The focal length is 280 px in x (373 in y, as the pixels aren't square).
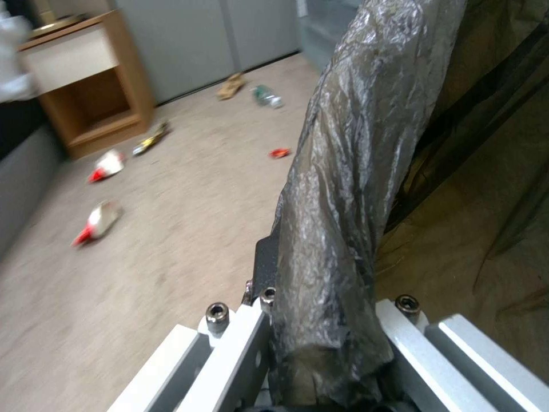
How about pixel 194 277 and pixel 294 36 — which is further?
pixel 294 36

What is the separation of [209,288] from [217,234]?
133 millimetres

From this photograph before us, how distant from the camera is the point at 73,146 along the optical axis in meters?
1.289

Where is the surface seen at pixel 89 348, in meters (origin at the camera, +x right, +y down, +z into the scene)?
(-0.385, 0.218, 0.576)

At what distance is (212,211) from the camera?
0.791m

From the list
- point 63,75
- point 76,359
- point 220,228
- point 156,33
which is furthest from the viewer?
point 156,33

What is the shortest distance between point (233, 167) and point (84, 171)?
728 mm

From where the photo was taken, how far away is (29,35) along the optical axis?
114.9cm

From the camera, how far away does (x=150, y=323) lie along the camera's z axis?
1.934ft

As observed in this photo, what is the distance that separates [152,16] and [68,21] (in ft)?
1.187

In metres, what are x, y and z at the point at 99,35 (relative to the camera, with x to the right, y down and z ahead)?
(-0.715, -0.533, 1.129)

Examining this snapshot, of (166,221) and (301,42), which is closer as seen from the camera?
(166,221)

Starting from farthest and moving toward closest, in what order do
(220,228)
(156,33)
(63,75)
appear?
(156,33)
(63,75)
(220,228)

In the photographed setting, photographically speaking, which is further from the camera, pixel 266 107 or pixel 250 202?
pixel 266 107

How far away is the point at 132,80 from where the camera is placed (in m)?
1.320

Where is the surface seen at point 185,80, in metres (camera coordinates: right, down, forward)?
(-0.491, -0.535, 1.543)

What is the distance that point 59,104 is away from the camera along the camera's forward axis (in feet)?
4.137

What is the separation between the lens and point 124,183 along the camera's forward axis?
1033 millimetres

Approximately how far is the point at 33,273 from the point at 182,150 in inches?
21.62

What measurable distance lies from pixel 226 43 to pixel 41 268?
1136mm

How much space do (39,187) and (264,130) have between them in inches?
35.42

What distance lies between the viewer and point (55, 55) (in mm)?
1126

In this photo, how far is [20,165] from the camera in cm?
100.0
